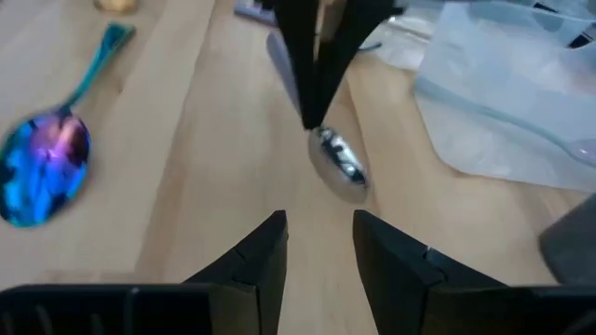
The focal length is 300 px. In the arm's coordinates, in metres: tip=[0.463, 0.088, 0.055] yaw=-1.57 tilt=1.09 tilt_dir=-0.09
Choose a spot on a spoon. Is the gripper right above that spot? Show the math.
Spoon: pixel (44, 149)
Going straight down, the gripper lands at: (293, 285)
Error right in the image ≈ -0.144 m
Error up in the image ≈ 0.059 m
Image right, in the arm's axes = (cos(yaw), sin(yaw)) = (cos(-1.57), sin(-1.57)) = (0.001, -1.000)
Image up, in the arm's axes = (-sin(yaw), cos(yaw)) = (1.000, 0.001)
Move = error right × image right + error up × image up = -0.144 × (0.001, -1.000) + 0.059 × (1.000, 0.001) = (0.059, 0.144) m
Goal = tip + move = (0.463, 0.088) + (0.059, 0.144) = (0.522, 0.232) m
Length of the move = √(0.059² + 0.144²) = 0.156 m
Lined up (within 0.02 m)? 0.156 ≥ 0.02, so no
